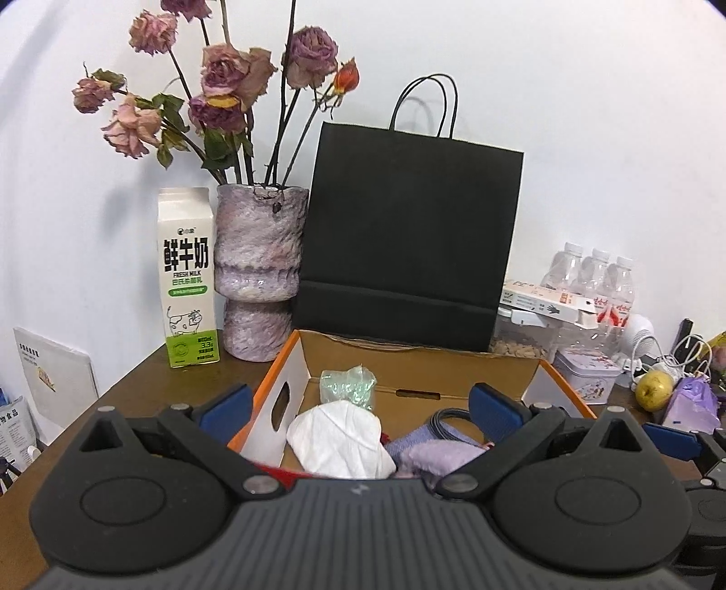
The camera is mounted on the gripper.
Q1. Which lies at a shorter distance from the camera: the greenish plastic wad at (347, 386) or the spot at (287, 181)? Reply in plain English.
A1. The greenish plastic wad at (347, 386) is closer to the camera.

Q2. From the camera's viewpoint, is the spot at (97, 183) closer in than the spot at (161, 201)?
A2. No

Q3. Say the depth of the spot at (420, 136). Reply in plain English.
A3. That's 36.8 cm.

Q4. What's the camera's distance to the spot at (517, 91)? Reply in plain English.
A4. The depth is 42.4 cm.

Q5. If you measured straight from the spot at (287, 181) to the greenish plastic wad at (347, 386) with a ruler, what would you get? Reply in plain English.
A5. About 33.3 cm.

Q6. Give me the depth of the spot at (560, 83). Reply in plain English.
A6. That's 40.8 cm.

